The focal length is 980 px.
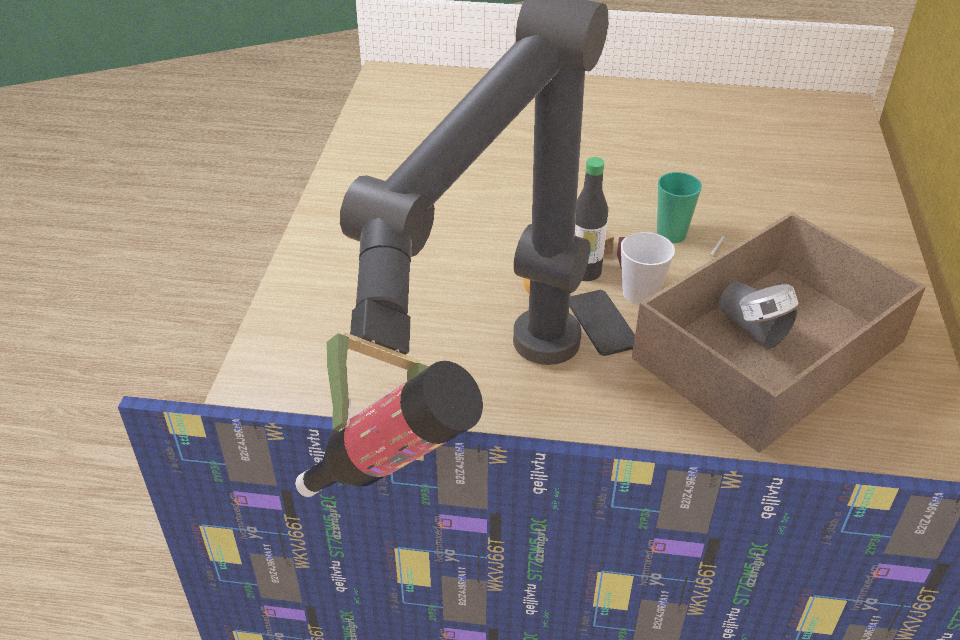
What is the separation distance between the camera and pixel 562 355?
1.569m

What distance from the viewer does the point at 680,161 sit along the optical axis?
2.030m

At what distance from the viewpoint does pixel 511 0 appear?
4.295 m

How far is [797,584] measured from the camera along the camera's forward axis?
1310 mm

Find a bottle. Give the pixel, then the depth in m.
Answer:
(398,429), 0.999 m

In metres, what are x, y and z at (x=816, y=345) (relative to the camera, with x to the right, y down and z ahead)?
(0.556, 0.042, 1.613)

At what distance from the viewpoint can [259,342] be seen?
5.316ft

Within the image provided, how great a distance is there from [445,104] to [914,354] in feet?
3.714

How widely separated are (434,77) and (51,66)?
2.163 m

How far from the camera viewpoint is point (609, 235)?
1779 mm

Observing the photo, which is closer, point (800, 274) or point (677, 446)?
point (677, 446)

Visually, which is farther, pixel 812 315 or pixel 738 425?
pixel 812 315

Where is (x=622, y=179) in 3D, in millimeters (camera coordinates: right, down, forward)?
(289, -285, 1980)

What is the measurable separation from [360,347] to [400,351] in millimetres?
49

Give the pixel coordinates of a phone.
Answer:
[602,322]

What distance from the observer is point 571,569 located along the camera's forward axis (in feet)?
4.452

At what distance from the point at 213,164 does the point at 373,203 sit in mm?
2290

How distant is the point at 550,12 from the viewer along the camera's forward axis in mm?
1199

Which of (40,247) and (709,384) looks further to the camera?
(40,247)
